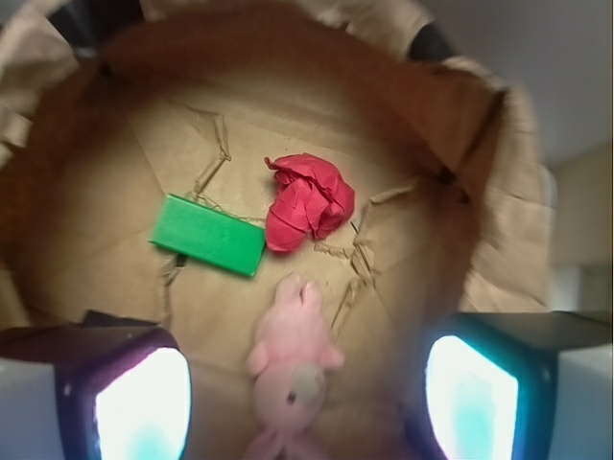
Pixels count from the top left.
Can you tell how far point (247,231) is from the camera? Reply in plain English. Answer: The picture puts point (247,231) at a depth of 19.1 cm.
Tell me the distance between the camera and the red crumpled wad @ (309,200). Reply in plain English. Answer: From the viewpoint of this photo, the red crumpled wad @ (309,200) is 17.8 cm away.
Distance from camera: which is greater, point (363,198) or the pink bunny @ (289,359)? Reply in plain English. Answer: Comparing the pink bunny @ (289,359) and point (363,198), the more distant object is point (363,198).
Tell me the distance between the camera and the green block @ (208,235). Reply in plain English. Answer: By my estimate, the green block @ (208,235) is 18.8 cm from the camera.
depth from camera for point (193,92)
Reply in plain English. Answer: Along the camera's viewing axis, point (193,92) is 21.4 cm out.
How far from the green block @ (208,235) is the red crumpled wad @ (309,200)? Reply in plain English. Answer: The green block @ (208,235) lies at a distance from the red crumpled wad @ (309,200) of about 6.3 cm.
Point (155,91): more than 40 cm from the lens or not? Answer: No.
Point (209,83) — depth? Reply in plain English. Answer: The scene depth at point (209,83) is 21.5 cm.
